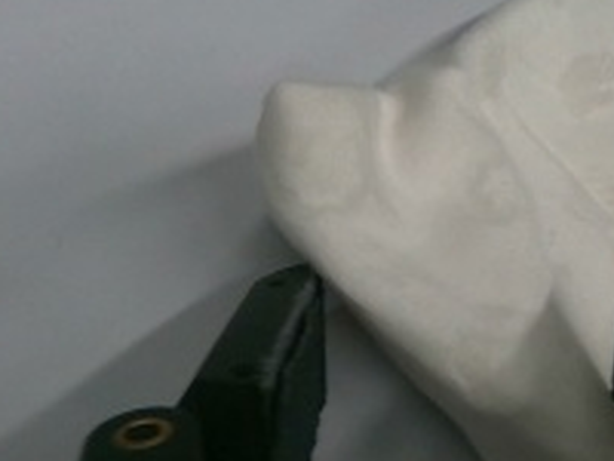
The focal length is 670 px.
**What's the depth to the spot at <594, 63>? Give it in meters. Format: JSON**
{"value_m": 0.152}

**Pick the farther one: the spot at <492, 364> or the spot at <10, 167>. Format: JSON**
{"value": "spot at <10, 167>"}

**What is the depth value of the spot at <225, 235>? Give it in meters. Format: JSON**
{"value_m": 0.123}

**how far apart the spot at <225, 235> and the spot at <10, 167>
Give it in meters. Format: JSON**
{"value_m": 0.036}

